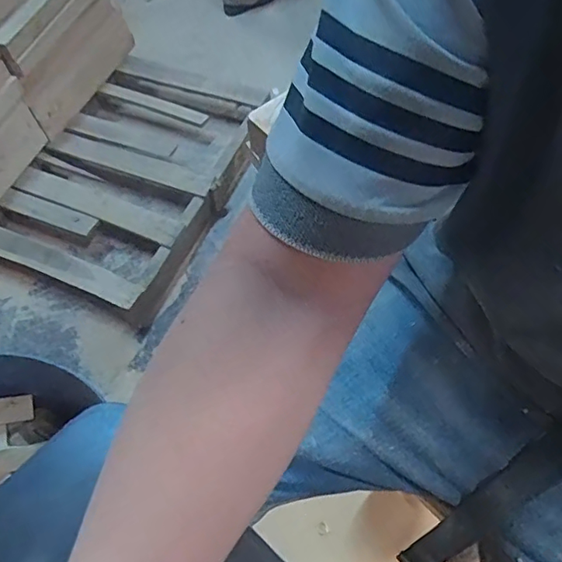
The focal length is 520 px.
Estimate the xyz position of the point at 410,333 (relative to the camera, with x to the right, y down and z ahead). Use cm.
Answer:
(9.2, 3.7, 37.5)

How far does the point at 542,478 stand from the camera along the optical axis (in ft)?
1.09

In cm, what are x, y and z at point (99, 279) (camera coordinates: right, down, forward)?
(-45.5, -0.5, 129.4)

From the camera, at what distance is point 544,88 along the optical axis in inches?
7.55

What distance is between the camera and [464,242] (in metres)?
0.27

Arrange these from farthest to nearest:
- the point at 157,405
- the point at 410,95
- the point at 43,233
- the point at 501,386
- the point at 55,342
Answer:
the point at 43,233
the point at 55,342
the point at 501,386
the point at 157,405
the point at 410,95

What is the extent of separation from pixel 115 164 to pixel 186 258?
1.273 feet

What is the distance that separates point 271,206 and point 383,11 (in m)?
0.08

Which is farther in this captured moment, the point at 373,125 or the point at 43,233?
the point at 43,233

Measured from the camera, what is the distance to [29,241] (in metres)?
1.40

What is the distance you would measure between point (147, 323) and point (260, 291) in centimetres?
119.1

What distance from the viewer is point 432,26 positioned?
0.18 meters

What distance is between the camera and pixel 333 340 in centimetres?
23.9

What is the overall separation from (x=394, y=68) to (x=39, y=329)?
4.485ft

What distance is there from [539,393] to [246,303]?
0.22 metres

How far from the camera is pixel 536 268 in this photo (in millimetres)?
250

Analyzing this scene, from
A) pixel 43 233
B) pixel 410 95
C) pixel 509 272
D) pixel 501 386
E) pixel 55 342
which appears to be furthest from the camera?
pixel 43 233

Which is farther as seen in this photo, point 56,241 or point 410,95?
point 56,241

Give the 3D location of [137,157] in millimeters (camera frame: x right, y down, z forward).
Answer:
(-423, -363, 1521)

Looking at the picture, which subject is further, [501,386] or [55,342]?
[55,342]

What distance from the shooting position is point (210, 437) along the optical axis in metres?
0.22

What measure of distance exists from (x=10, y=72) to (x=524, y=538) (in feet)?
4.90

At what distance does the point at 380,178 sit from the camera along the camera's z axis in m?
0.20
